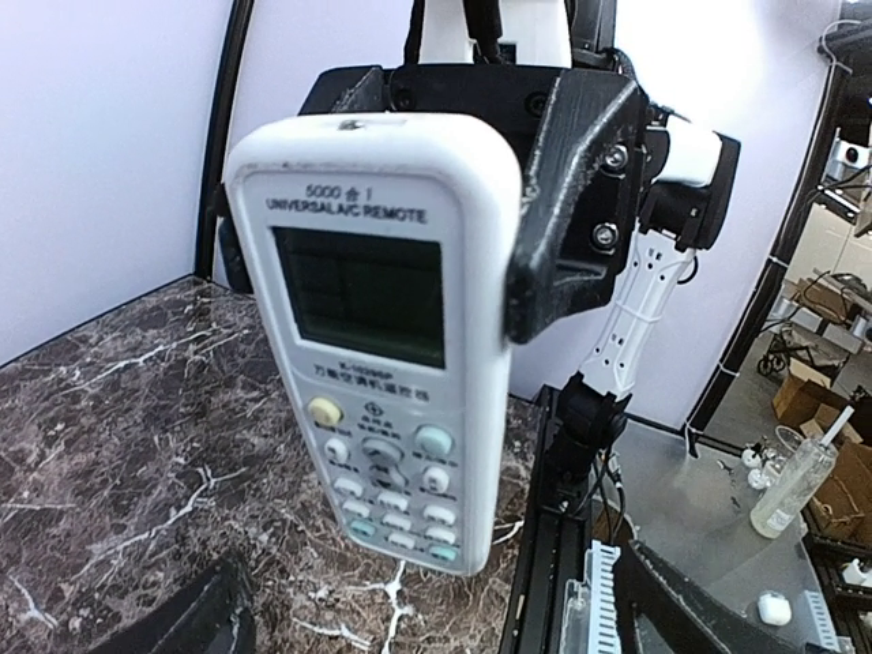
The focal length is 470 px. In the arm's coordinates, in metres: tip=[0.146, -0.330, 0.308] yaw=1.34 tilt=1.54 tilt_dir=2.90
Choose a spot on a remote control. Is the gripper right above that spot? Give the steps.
Remote control: pixel (375, 341)
Spot straight below the gripper: (435, 576)
Offset right in the image ≈ -0.022 m
Offset up in the image ≈ 0.012 m
Image right, in the arm's axes = (cos(yaw), sin(yaw)) = (cos(1.34), sin(1.34)) = (0.229, 0.973)
Image up, in the arm's axes = (-sin(yaw), cos(yaw)) = (-0.973, 0.229)
Move = offset right * image right + offset up * image up = -0.022 * (0.229, 0.973) + 0.012 * (-0.973, 0.229) = (-0.017, -0.019) m
Goal = tip + move = (0.146, -0.330) + (-0.017, -0.019) = (0.129, -0.349) m
Distance to move = sqrt((-0.017)^2 + (-0.019)^2) = 0.025 m
Lined up (within 0.02 m)? 0.025 >= 0.02, so no
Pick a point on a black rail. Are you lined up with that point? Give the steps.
Black rail: pixel (545, 545)
Spot straight below the gripper: (435, 576)
Offset right in the image ≈ 0.210 m
Offset up in the image ≈ 0.264 m
Image right, in the arm's axes = (cos(yaw), sin(yaw)) = (cos(1.34), sin(1.34)) = (0.229, 0.973)
Image up, in the arm's axes = (-sin(yaw), cos(yaw)) = (-0.973, 0.229)
Move = offset right * image right + offset up * image up = 0.210 * (0.229, 0.973) + 0.264 * (-0.973, 0.229) = (-0.209, 0.265) m
Goal = tip + move = (0.146, -0.330) + (-0.209, 0.265) = (-0.063, -0.065) m
Distance to move = sqrt((-0.209)^2 + 0.265^2) = 0.337 m
Lined up (within 0.02 m)? 0.337 >= 0.02, so no
